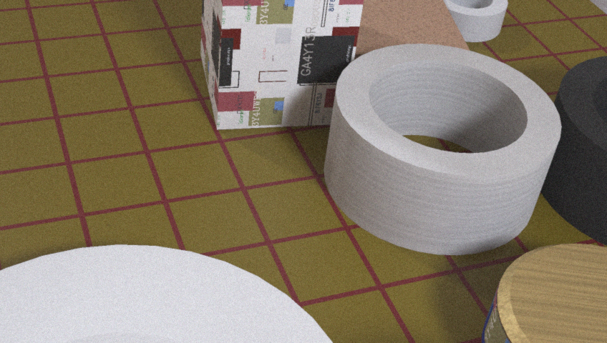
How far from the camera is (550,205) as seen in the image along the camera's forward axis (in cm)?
43.2

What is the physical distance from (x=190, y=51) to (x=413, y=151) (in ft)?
0.61

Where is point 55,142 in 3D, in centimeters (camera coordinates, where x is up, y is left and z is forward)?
(1.5, 12.5, 43.1)

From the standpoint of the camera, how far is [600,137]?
0.40 meters

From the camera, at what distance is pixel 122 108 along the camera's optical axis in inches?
18.03

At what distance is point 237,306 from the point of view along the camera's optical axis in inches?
13.55

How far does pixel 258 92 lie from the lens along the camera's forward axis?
1.448 ft

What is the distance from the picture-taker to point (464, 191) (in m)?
0.37

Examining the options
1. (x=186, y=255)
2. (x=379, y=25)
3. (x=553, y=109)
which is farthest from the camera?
(x=379, y=25)

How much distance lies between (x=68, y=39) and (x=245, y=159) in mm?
148

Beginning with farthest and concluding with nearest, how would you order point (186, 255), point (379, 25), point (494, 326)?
point (379, 25)
point (186, 255)
point (494, 326)

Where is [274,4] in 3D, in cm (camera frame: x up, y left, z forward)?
(8.0, 1.4, 41.0)

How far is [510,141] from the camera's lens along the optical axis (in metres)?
0.43

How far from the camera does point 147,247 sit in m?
0.36

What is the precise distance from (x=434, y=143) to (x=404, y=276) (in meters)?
0.10

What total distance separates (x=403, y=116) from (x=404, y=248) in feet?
0.29

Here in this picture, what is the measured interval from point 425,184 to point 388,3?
180mm

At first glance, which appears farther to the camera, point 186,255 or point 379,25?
point 379,25

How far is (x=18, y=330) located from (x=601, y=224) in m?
0.27

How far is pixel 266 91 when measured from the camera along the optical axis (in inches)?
17.39

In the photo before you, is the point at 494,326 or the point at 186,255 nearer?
the point at 494,326

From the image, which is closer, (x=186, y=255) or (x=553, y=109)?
(x=186, y=255)

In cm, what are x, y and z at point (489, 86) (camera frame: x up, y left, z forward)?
(4.3, -9.4, 43.4)
